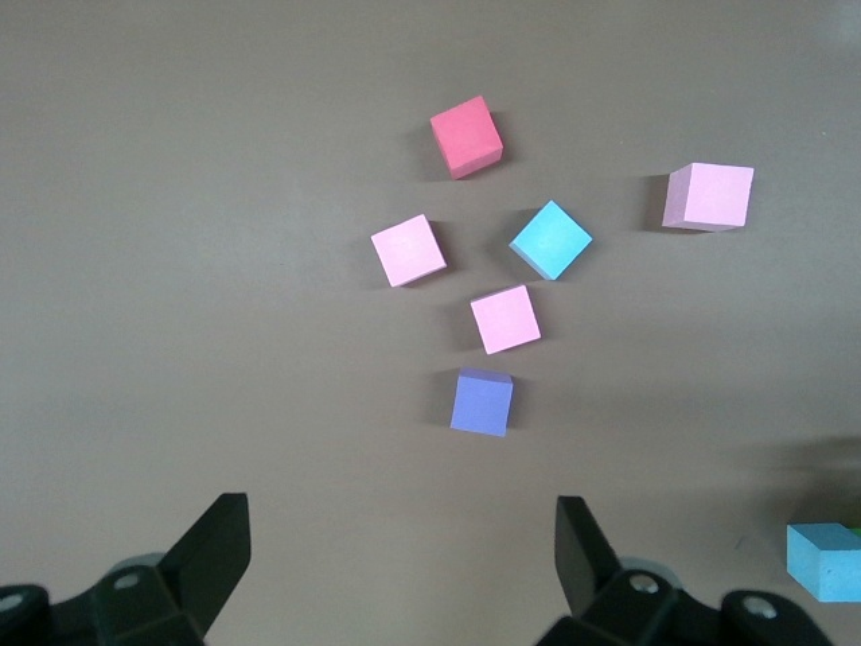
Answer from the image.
Width across the purple block, please. Report lengths in cm. Answer: 6.2
Work out how far the purple block is from the camera's viewpoint. Report lengths in cm. Answer: 57.6
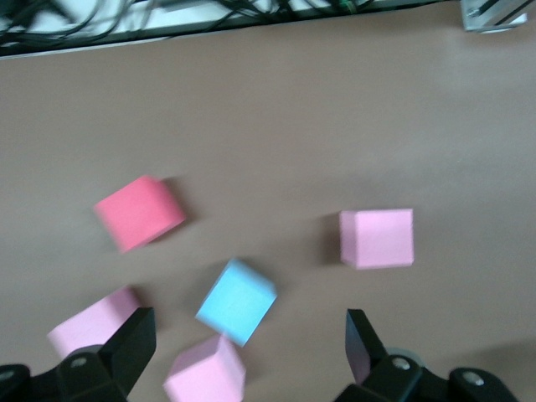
Width across the light blue block, please. Report lengths in cm. Answer: 6.2
Work out how far the light blue block is from the camera's viewpoint. Report lengths in cm. Answer: 34.5
